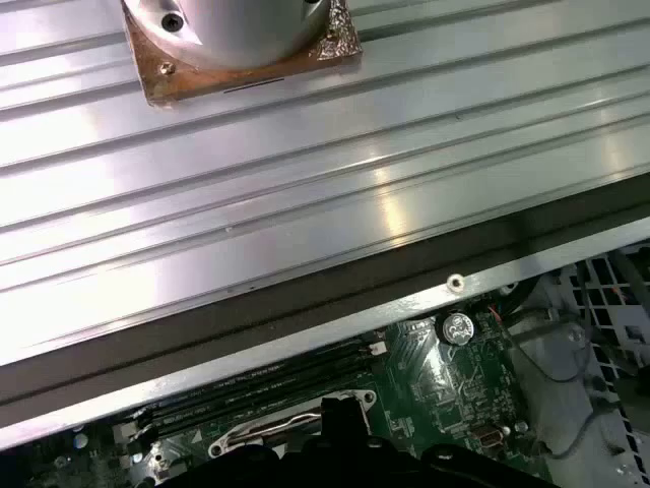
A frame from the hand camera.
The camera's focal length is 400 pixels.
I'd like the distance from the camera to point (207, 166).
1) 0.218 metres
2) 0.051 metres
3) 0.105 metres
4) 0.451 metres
1)
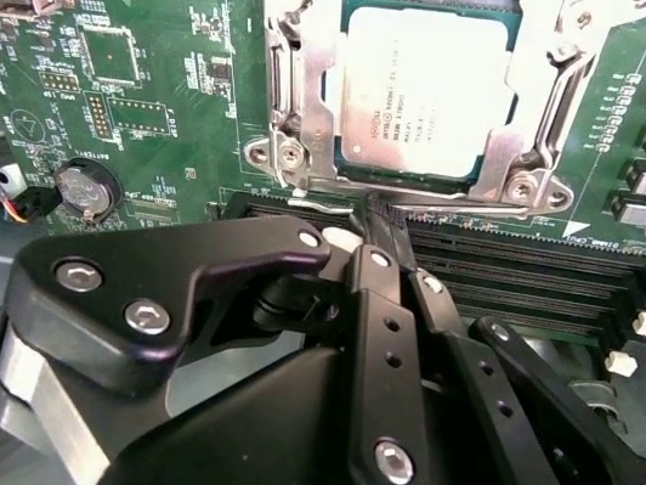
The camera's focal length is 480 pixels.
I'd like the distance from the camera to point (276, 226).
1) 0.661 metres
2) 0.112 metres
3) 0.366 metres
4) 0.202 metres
2)
